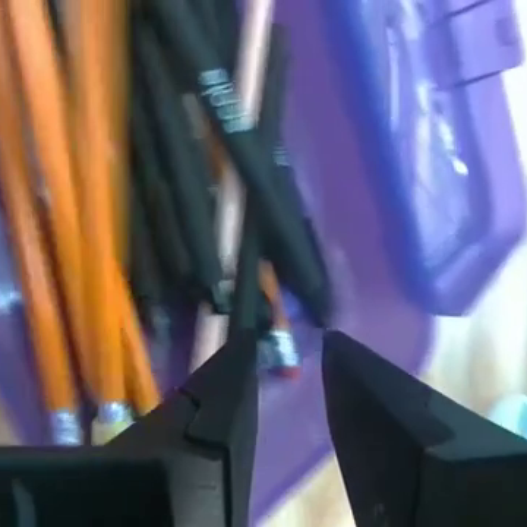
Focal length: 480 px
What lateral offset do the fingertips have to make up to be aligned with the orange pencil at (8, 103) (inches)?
Left 2.8 inches

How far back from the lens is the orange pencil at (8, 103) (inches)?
Around 4.7 inches

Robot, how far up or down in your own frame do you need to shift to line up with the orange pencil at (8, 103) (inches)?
Up 2.1 inches

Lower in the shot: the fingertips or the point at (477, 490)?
The point at (477, 490)

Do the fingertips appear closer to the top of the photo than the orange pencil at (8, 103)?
No

